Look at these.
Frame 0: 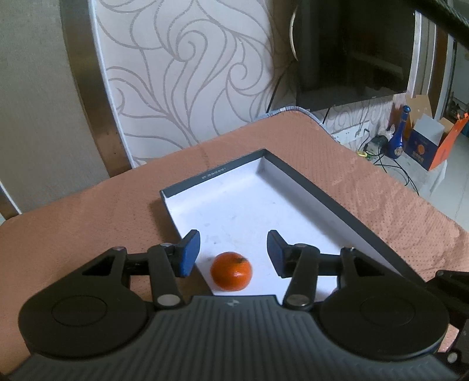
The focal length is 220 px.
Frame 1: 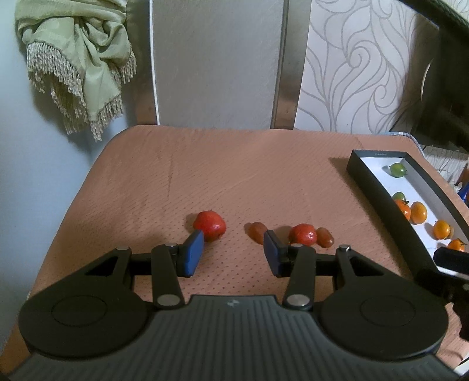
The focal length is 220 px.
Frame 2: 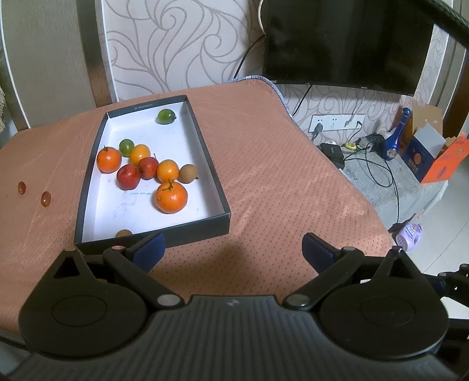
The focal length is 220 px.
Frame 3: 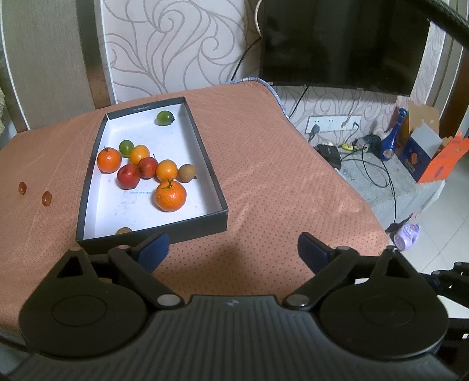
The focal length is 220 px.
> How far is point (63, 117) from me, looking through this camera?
50.2 centimetres
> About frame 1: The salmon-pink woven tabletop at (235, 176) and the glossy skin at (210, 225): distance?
12.4 centimetres
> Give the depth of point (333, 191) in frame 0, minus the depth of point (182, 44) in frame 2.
-21.5 centimetres
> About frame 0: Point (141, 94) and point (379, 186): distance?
50.7 centimetres
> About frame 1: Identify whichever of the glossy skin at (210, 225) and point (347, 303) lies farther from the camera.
the glossy skin at (210, 225)
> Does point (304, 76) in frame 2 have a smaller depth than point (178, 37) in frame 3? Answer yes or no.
no
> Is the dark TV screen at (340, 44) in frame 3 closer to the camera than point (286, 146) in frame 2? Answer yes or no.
no
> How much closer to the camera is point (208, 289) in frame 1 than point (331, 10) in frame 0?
20.8 centimetres
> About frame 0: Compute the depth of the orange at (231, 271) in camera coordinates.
19.2 centimetres
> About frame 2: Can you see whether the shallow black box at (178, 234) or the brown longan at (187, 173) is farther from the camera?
the brown longan
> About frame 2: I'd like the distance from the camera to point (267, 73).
59.0 centimetres
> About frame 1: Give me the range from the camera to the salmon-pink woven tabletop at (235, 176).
33.6 centimetres
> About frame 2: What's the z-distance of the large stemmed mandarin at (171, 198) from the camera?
24.1 centimetres
